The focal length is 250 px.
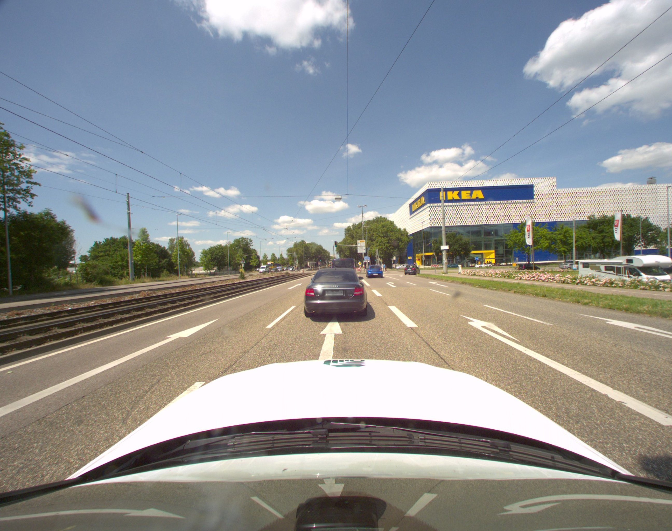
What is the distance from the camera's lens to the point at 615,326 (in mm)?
5734

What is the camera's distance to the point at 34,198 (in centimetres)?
1984

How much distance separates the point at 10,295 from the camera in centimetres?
2041

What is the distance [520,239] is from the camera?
77.9 metres

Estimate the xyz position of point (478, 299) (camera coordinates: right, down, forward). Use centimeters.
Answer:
(575, 144, 1048)

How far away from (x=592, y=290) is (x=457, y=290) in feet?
17.6

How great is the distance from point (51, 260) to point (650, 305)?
3995 centimetres

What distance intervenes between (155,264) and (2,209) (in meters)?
66.0

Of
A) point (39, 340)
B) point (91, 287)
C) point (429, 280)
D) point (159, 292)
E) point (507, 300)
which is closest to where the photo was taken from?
point (39, 340)

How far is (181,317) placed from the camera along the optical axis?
307 inches

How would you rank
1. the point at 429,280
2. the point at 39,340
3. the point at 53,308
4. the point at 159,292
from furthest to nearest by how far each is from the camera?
1. the point at 429,280
2. the point at 159,292
3. the point at 53,308
4. the point at 39,340

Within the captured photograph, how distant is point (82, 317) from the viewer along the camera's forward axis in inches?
343

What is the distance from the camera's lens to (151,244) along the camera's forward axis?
128ft

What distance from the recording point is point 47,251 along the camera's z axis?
2294 centimetres

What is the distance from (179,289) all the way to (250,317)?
15.4m

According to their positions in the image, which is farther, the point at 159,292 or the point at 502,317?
the point at 159,292

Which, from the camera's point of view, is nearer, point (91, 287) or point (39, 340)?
point (39, 340)

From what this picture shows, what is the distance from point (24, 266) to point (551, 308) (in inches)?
1436

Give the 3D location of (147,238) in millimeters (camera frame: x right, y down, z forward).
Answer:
(-30042, -3901, 39022)

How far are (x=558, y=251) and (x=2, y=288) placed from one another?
4437 inches

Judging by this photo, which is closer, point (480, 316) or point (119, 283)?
point (480, 316)

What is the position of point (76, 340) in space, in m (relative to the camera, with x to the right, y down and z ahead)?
(-5.45, 1.56, 5.19)

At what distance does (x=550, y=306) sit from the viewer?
8562 mm
